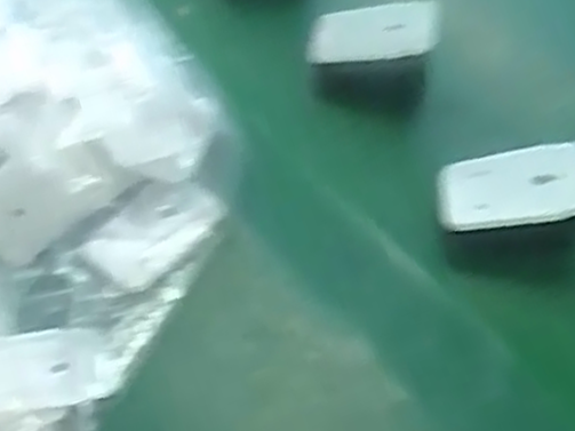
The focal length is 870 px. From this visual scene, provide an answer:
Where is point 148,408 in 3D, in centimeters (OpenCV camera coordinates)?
(-6.3, 8.6, 38.3)

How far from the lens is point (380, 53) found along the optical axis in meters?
0.487

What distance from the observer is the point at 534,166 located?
17.02 inches

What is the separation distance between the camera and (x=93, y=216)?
0.429 m

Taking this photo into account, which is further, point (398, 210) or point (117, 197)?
point (398, 210)

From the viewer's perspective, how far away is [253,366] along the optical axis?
398mm

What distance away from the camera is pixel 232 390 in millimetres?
391

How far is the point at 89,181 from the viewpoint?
0.430 m

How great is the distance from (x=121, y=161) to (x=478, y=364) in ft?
0.639

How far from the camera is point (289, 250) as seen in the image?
432mm

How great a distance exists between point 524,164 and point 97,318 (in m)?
0.217

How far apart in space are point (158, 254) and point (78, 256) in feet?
0.132

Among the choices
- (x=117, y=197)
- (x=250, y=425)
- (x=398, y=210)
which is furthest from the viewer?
(x=398, y=210)

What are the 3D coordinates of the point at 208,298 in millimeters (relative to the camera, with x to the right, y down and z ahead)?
(-38, 40, 416)

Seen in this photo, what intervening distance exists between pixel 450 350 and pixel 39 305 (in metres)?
0.193

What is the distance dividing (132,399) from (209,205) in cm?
10.8

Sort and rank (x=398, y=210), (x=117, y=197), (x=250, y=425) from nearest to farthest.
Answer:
(x=250, y=425) → (x=117, y=197) → (x=398, y=210)

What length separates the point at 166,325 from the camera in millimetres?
406

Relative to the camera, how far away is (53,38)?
1.450 feet

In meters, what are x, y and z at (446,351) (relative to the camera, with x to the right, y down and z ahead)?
(0.070, 0.061, 0.401)

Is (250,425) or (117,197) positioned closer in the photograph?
(250,425)

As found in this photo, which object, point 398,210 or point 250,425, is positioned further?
point 398,210

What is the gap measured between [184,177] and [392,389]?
0.477 ft
